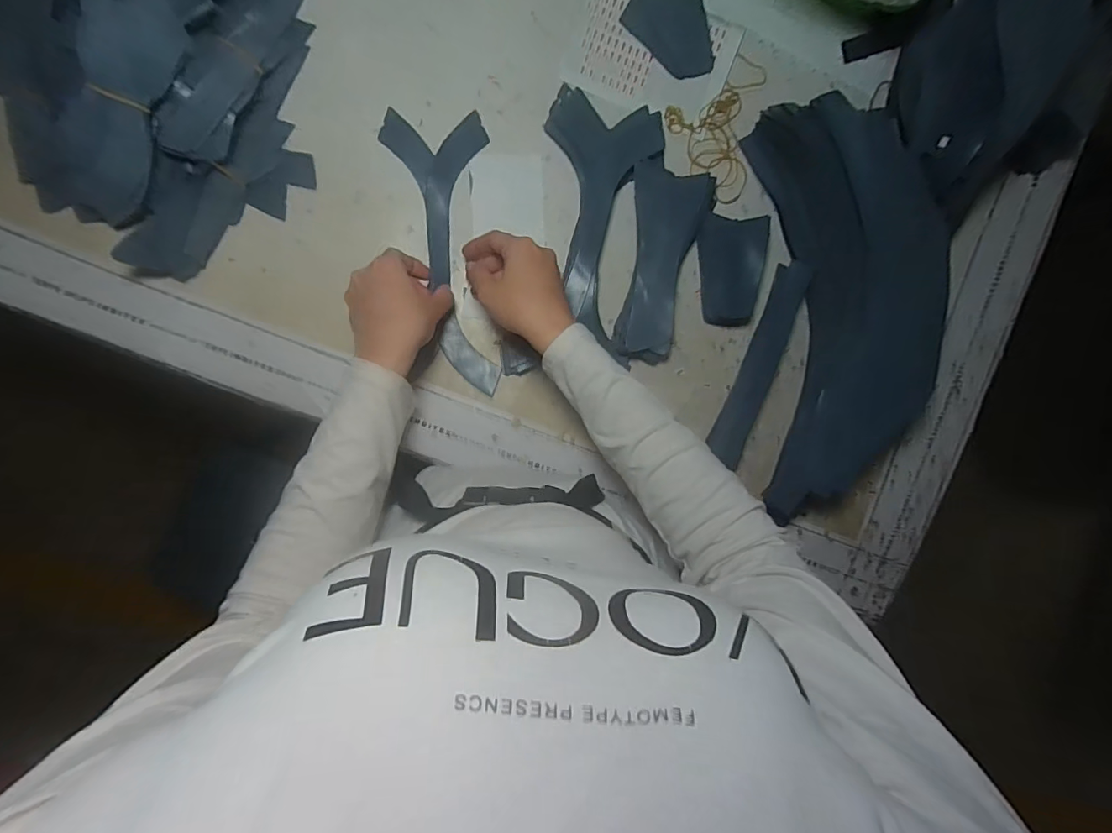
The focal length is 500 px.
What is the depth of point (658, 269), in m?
0.452
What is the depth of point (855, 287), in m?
0.416
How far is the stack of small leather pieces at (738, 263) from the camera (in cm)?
46.7
